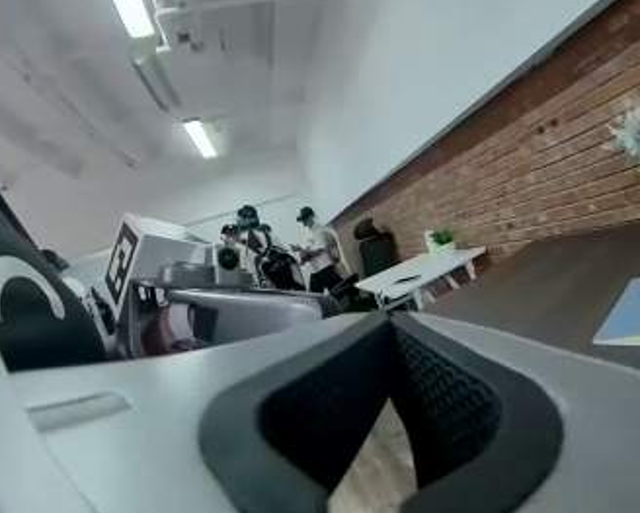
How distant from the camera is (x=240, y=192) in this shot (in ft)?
15.487

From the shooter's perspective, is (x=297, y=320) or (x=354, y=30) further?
(x=354, y=30)

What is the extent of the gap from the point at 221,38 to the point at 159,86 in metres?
0.710

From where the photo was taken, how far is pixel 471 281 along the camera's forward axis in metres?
1.066

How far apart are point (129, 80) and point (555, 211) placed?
12.336 feet

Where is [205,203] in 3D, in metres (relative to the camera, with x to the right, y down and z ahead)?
(-1.830, -0.769, 4.668)

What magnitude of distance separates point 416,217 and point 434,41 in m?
1.316

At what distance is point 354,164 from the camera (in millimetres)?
2590

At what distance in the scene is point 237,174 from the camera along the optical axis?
4.690 m

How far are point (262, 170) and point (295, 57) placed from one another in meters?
2.310

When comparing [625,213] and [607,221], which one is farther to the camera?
[607,221]

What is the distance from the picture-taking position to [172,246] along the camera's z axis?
8.50 inches

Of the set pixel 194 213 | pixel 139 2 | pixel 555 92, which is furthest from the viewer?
pixel 194 213

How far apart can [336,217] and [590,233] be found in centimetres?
327.3

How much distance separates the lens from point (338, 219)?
4.011 metres

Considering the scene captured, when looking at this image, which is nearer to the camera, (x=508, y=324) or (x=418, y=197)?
(x=508, y=324)

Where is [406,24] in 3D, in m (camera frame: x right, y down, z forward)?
(0.394, -1.151, 1.121)

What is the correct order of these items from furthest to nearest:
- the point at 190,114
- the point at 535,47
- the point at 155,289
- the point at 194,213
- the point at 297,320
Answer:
the point at 194,213
the point at 190,114
the point at 535,47
the point at 155,289
the point at 297,320

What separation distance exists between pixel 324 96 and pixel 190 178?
2.913 metres

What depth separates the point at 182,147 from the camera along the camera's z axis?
14.155 feet

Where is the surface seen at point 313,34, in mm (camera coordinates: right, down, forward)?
(-161, -2054, 2282)

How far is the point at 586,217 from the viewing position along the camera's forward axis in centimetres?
81.3

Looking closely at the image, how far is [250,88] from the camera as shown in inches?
118.55
